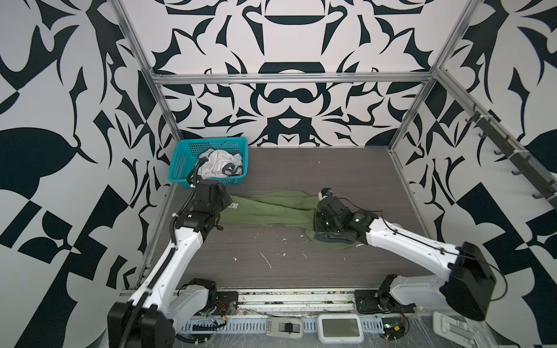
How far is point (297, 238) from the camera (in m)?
0.901
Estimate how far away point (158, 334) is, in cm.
39.2
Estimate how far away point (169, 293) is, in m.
0.443
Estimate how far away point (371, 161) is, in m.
1.211
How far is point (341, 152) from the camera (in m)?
1.229
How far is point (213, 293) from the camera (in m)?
0.665
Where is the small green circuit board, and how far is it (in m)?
(394, 328), 0.711 m
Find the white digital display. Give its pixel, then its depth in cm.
(332, 328), 67.0 cm
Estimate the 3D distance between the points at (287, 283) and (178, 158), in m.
0.749
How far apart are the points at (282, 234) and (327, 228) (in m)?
0.252
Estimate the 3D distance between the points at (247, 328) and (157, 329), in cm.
40.8
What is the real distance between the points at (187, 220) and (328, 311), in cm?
55.6
